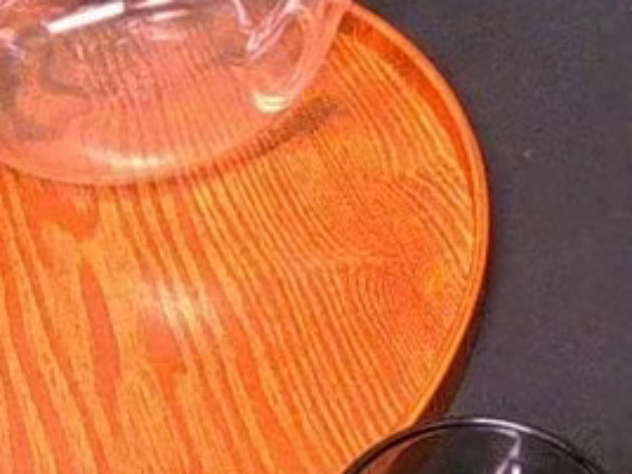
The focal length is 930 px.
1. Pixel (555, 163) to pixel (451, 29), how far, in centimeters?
My estimate is 9.7 cm.
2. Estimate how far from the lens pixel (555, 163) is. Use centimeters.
Somewhere near 33.1 cm.
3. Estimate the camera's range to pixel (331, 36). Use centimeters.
30.3 cm.
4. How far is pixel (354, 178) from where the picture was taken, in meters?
Roughly 0.331 m.
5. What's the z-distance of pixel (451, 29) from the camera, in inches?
Estimated at 15.7 in.
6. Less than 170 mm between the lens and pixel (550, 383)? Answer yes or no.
no
